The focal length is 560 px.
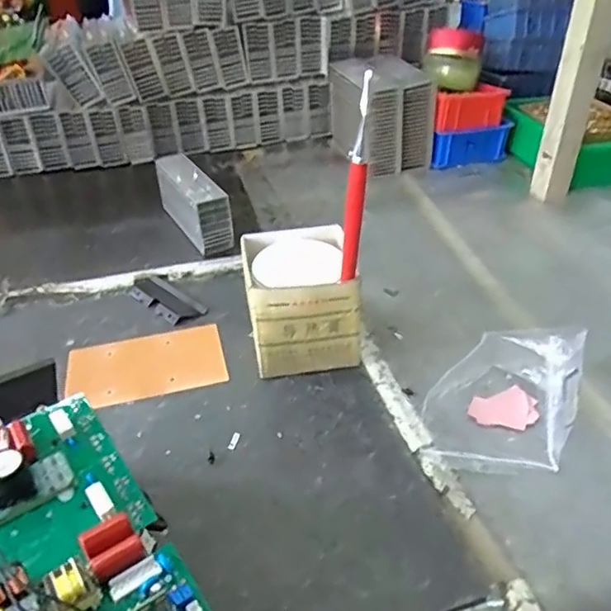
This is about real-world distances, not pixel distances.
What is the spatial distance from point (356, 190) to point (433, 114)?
57.0 centimetres

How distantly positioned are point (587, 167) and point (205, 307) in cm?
64.2

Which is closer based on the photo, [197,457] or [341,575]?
[341,575]

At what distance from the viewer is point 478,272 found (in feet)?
2.400

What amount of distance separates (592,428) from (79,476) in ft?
1.402

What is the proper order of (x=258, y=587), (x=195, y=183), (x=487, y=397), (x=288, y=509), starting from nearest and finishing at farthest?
(x=258, y=587), (x=288, y=509), (x=487, y=397), (x=195, y=183)

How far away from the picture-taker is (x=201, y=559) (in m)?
0.417

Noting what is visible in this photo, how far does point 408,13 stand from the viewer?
3.652 ft

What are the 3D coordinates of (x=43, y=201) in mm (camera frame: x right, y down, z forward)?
(-460, -182, 991)

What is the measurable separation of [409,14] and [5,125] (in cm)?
77.5

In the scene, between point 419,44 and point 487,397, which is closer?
point 487,397

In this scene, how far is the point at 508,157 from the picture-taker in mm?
1031

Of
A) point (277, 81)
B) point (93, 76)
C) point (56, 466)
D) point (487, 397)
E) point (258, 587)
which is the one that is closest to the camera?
point (56, 466)

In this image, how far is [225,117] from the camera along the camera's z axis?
105.8 cm

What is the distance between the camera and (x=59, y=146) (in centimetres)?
98.0

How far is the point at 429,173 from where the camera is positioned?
98.6 centimetres

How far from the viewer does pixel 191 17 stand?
0.978 meters

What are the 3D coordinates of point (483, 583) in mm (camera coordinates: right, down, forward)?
(121, 188, 383)

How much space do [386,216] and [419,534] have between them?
0.513m

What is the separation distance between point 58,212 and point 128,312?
1.453 feet

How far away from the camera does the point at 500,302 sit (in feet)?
2.255

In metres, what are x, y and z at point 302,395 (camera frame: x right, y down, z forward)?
(-0.003, 0.088, 0.552)
